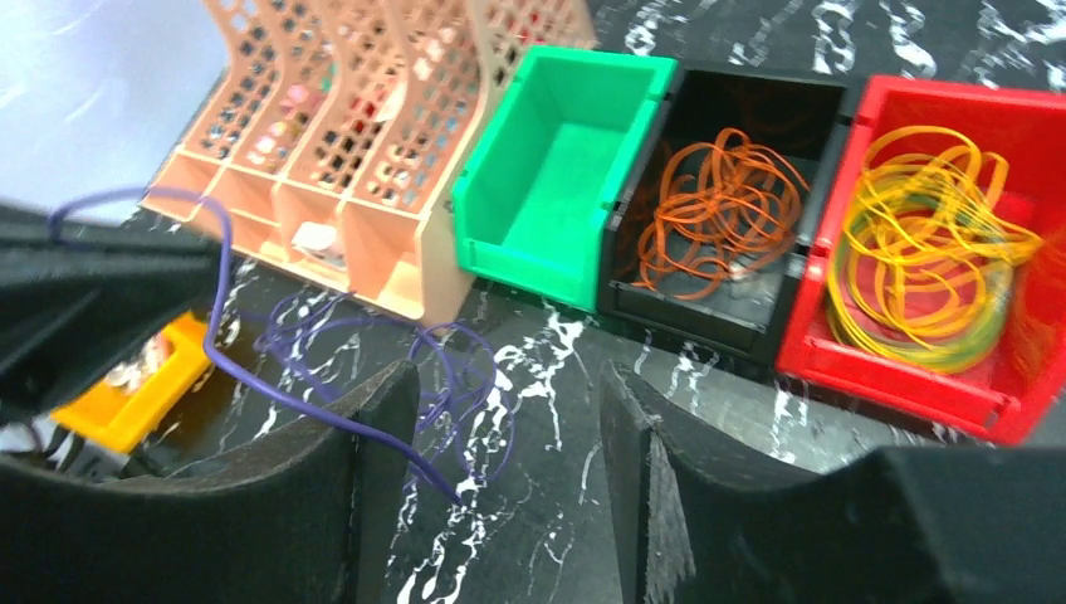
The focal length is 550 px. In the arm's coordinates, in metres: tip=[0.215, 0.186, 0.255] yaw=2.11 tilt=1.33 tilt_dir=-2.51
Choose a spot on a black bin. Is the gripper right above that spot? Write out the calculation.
Black bin: at (790, 107)
Spot straight below the gripper: (651, 483)
Error right in the picture ≈ 0.125 m
Error up in the picture ≈ 0.227 m
Picture right, in the arm's axes = (cos(yaw), sin(yaw)) = (cos(2.11), sin(2.11)) = (-0.513, 0.858)
Picture up, in the arm's axes = (-sin(yaw), cos(yaw)) = (-0.858, -0.513)
Move = error right × picture right + error up × picture up = 0.125 × (-0.513, 0.858) + 0.227 × (-0.858, -0.513) = (-0.259, -0.009) m
New position = tip + move = (0.215, 0.186) + (-0.259, -0.009) = (-0.044, 0.177) m
Length of the move = √((-0.259)² + (-0.009)²) = 0.259 m
Lined up (within 0.02 m)? 0.259 ≥ 0.02, so no
